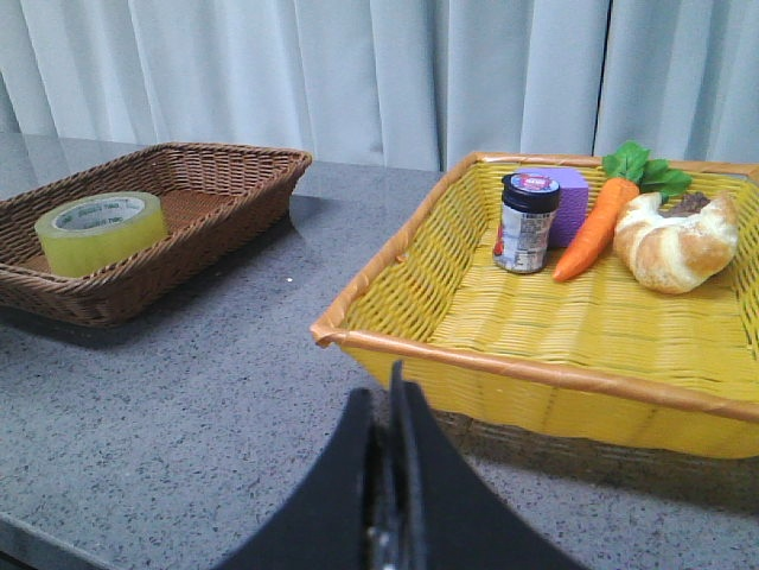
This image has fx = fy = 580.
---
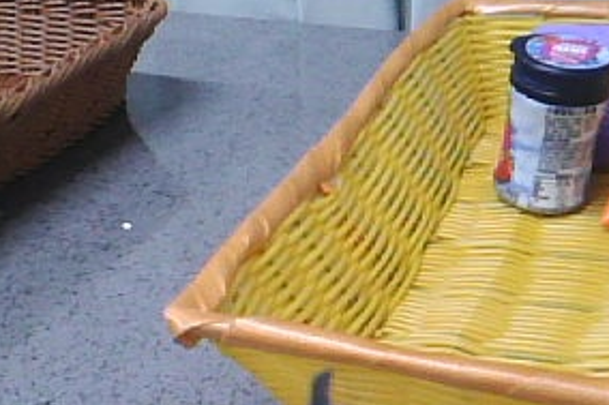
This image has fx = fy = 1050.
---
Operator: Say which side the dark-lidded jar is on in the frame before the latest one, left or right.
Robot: Right
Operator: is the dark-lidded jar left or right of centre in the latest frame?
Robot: Right
